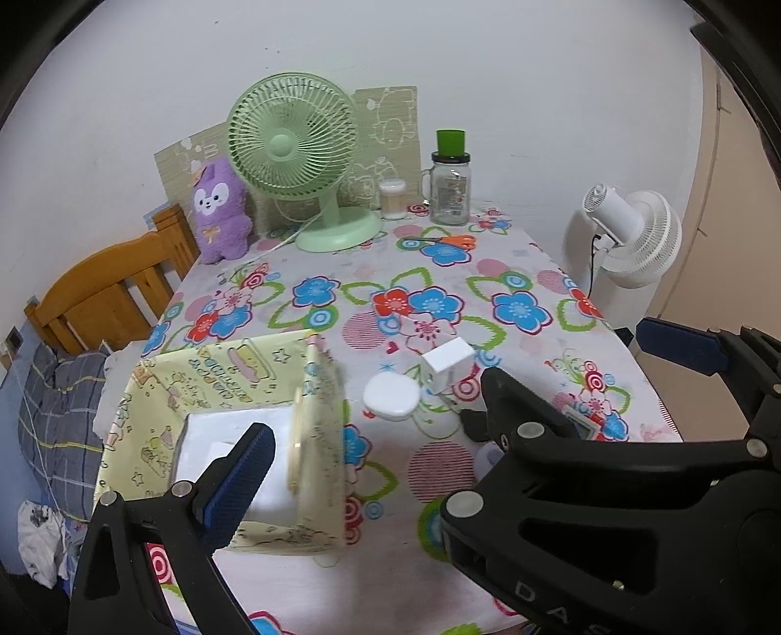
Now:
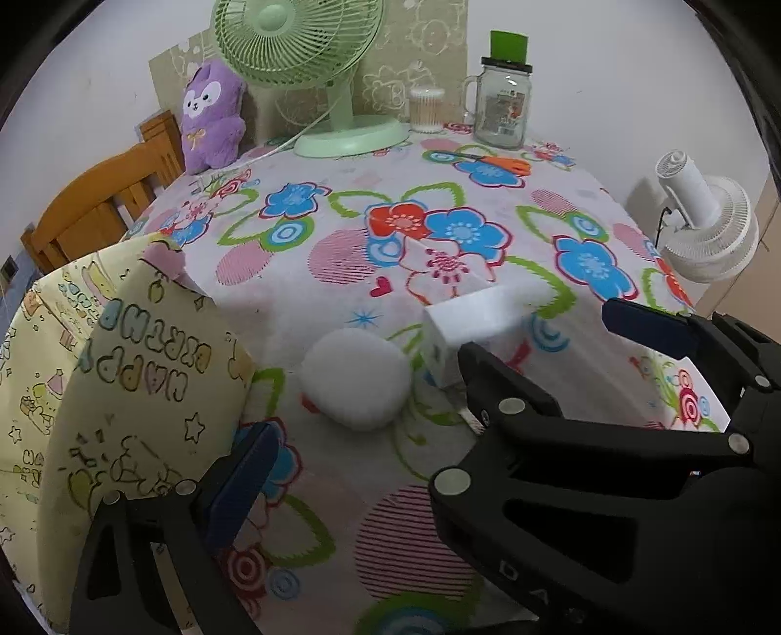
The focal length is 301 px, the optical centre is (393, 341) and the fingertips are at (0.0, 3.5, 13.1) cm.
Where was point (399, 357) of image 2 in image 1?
[412, 382]
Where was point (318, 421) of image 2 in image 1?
[376, 420]
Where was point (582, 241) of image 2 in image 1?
[512, 294]
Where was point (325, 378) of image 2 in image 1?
[378, 398]
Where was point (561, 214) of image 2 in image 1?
[497, 276]
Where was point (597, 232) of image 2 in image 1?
[523, 284]
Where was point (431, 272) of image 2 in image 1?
[419, 335]
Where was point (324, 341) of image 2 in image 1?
[372, 381]
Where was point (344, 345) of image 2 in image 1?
[383, 380]
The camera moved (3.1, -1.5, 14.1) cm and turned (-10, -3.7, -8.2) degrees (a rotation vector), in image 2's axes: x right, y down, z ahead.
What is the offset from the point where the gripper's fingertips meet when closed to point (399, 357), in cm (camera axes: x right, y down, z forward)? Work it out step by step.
Same point in image 1: (412, 382)
Lens distortion: small
With the camera's turn undone = (412, 382) rotated by (10, 3.7, 8.2) degrees = (429, 333)
Parallax in x = 429 - 399 = 30 px
Pixels from centre = 429 - 393 = 36 px
Depth = (focal length · move right - pixels from centre · move ahead) / parallax = (301 · 3.1 - 36 · 14.1) / 30 = (933.1 - 507.6) / 30 = 425.5 / 30 = 14.2 cm
Right of the camera = (x - centre x) · depth / focal length = (399 - 393) · 14.2 / 301 = 0.3 cm
Down from the camera = (y - centre y) · depth / focal length = (357 - 341) · 14.2 / 301 = 0.8 cm
Offset = (right, down, depth) - fingertips = (0.3, 0.8, 14.2) - (0.0, 3.5, 13.1) = (0.3, -2.7, 1.1) cm
Between the fingers? no
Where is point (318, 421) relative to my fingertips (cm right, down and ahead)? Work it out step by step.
Same point in image 1: (376, 420)
Lens distortion: small
With the camera's turn undone = (376, 420) rotated by (10, 3.7, 8.2) degrees = (389, 364)
Parallax in x = 389 - 318 = 71 px
Pixels from centre = 389 - 393 = -4 px
Depth = (focal length · move right - pixels from centre · move ahead) / parallax = (301 · 3.1 - (-4) · 14.1) / 71 = (933.1 - (-56.4)) / 71 = 989.5 / 71 = 13.9 cm
Right of the camera ≈ -3.6 cm
Down from the camera ≈ 3.9 cm
Offset = (right, down, depth) - fingertips = (-3.6, 3.9, 13.9) - (0.0, 3.5, 13.1) = (-3.6, 0.4, 0.8) cm
Between the fingers? maybe
